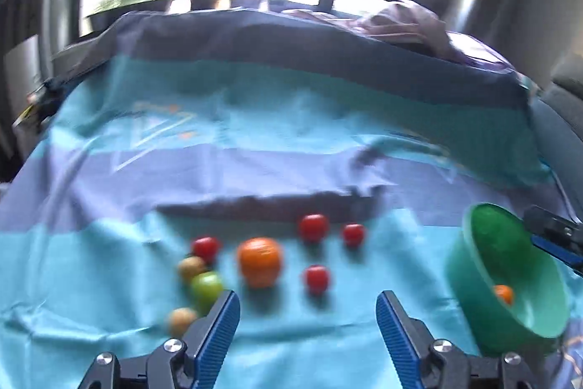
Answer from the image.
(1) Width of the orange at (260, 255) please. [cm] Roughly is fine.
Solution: 4 cm
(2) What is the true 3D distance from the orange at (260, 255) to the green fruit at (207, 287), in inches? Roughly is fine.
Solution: 2 in
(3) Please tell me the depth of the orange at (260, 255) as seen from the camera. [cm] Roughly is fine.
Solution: 22 cm
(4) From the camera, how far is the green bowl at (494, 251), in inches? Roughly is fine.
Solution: 13 in
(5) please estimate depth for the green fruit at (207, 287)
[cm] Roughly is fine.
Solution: 19 cm
